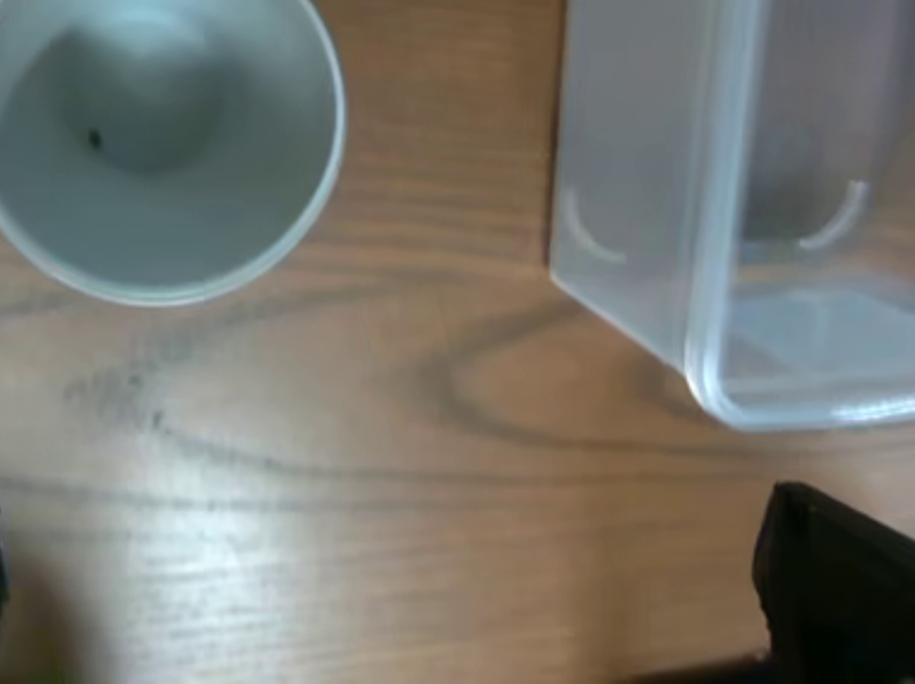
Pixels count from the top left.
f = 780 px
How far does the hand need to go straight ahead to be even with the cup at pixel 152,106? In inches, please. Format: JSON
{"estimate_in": 6}
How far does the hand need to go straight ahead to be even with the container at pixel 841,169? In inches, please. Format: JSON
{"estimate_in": 9}
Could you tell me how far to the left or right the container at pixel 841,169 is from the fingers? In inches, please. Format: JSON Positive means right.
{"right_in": 8}
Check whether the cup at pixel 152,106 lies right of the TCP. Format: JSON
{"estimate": false}
